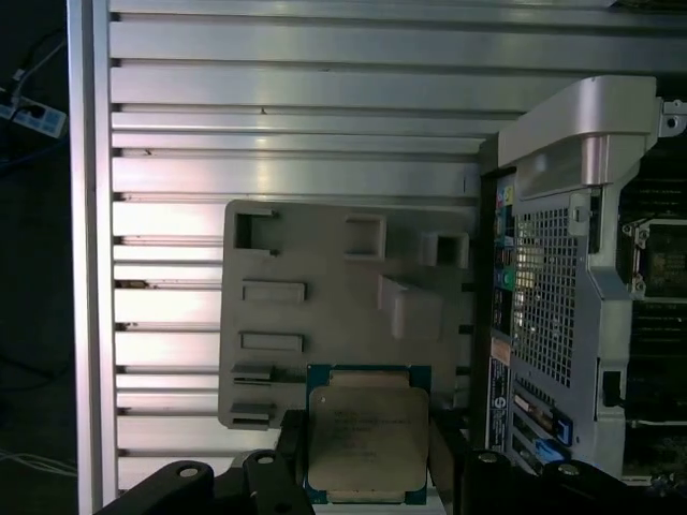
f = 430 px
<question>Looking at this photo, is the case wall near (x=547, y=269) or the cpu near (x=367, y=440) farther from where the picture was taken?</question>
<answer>The case wall.</answer>
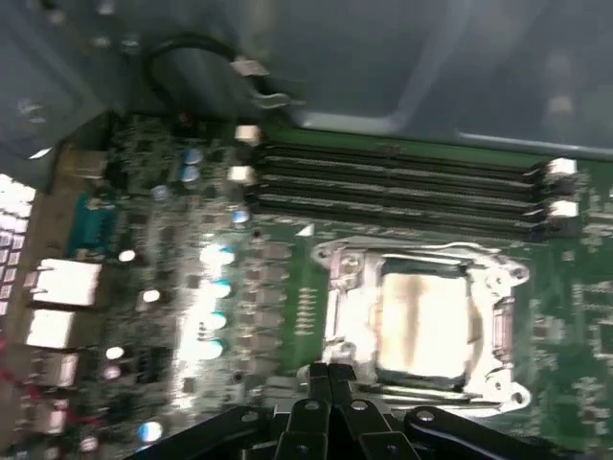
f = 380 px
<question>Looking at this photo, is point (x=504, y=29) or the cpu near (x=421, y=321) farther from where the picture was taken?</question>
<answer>The cpu near (x=421, y=321).</answer>
